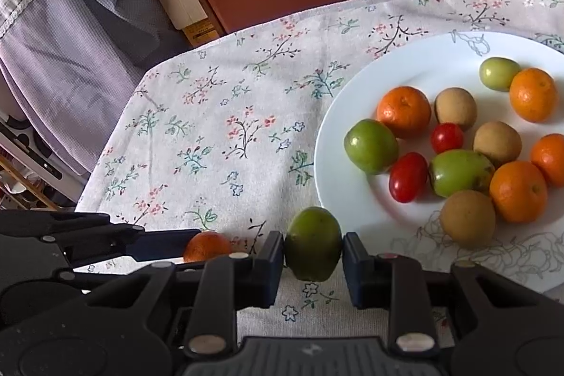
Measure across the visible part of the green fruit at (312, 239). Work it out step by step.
Real size ≈ 3.1 cm
Opposite edges: (310, 281), (315, 206)
Size in pixels = √((315 - 310)² + (281 - 206)²) = 75 px
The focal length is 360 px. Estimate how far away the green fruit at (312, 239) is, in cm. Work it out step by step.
Distance from the camera = focal length · real size / size in pixels = 360 · 3.1 / 75 = 14.9 cm
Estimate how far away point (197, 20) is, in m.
0.51
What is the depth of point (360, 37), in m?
0.30
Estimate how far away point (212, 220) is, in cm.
24.3
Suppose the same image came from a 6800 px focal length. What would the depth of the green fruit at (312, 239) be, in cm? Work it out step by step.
Distance from the camera = focal length · real size / size in pixels = 6800 · 3.1 / 75 = 281.1 cm
